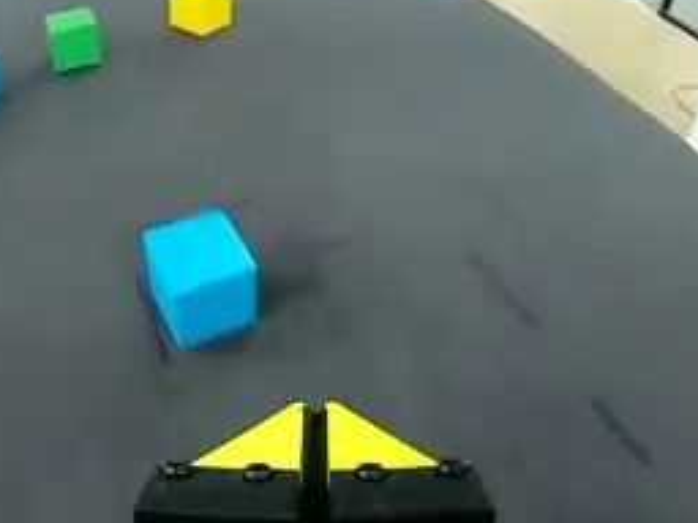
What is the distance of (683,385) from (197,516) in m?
0.21

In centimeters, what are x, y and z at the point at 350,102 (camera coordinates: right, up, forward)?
(0.1, 9.0, 31.6)

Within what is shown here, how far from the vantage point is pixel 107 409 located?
17.1 cm

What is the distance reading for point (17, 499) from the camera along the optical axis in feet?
0.47

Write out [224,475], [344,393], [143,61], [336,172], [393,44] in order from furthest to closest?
1. [393,44]
2. [143,61]
3. [336,172]
4. [344,393]
5. [224,475]

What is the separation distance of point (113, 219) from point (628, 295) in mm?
226

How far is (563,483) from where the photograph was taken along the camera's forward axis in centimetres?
17.1

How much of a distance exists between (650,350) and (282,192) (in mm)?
174

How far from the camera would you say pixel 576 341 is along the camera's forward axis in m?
0.21

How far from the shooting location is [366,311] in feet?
0.70

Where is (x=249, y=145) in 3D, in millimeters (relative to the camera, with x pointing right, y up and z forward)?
(-49, 57, 277)

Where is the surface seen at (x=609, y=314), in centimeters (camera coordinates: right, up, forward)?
(10.9, -2.4, 22.5)

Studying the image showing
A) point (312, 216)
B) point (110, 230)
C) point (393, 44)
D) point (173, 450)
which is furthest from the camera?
point (393, 44)

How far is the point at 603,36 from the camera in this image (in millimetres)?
2506

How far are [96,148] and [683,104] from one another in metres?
2.51

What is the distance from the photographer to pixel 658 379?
20.3 centimetres

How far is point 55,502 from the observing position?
0.477 feet

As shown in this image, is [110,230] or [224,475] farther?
[110,230]

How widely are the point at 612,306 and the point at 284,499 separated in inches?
7.80

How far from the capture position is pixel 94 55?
31.2 cm

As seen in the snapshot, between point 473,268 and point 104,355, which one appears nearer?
point 104,355

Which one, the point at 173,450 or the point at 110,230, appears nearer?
the point at 173,450

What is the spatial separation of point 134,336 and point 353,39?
26.8 cm
